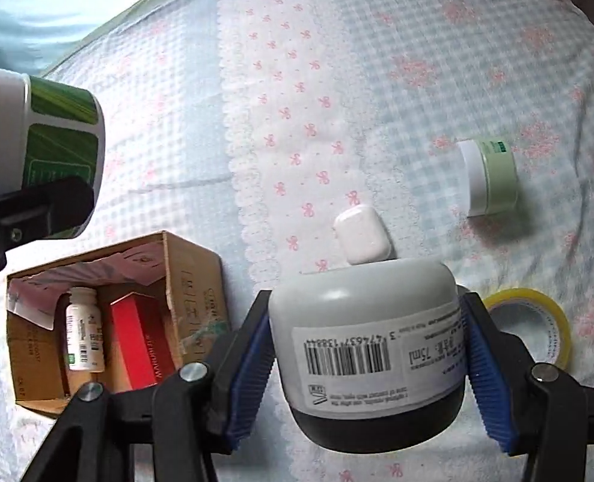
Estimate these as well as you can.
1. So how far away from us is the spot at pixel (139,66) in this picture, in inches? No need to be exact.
21 in
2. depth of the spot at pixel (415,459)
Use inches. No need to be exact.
11 in
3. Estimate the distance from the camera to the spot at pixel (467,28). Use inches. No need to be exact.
14 in
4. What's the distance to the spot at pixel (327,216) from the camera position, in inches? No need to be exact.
15 in
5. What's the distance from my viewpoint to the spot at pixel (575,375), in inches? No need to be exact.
10 in
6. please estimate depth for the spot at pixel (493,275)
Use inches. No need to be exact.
12 in
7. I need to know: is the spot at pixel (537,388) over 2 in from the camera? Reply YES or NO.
YES
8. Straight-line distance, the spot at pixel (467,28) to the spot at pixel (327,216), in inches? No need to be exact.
11 in
